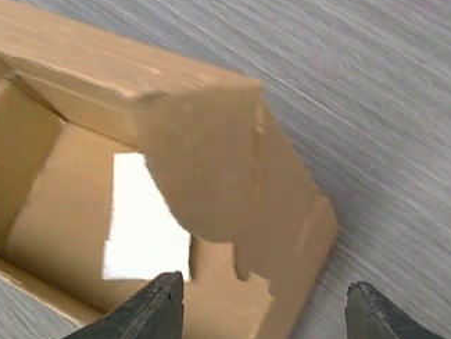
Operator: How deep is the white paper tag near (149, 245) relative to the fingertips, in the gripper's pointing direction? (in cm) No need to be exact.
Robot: 9 centimetres.
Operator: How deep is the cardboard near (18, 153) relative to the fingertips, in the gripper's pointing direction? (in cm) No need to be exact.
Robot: 14 centimetres.
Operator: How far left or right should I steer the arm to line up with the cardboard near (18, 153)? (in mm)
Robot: Left: 137 millimetres.
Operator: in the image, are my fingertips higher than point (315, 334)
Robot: Yes.
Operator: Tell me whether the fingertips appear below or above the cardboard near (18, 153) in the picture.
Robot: Below.
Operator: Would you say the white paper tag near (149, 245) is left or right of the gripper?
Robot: Left.
